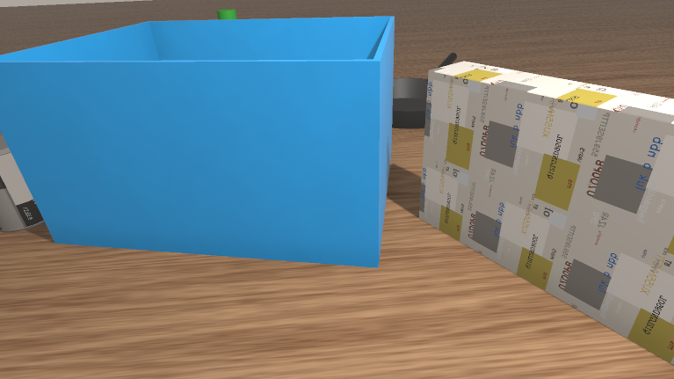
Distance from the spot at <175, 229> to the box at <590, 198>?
About 414 millimetres apart.

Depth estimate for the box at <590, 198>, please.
Estimated at 318 millimetres.

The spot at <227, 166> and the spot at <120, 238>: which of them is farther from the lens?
The spot at <120, 238>.

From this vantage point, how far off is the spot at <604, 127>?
It's 292 millimetres away.

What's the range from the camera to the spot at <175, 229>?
It's roughly 448 millimetres from the lens.

